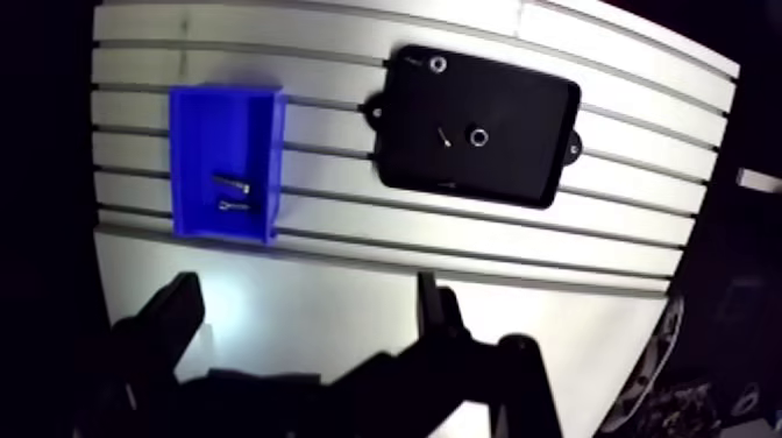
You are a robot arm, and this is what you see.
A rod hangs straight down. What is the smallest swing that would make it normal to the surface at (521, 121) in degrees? 1°
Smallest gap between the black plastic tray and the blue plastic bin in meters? 0.080 meters
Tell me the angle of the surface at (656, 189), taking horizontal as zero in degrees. 0°
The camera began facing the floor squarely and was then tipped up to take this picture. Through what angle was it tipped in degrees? 22°
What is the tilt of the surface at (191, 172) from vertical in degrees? 1°
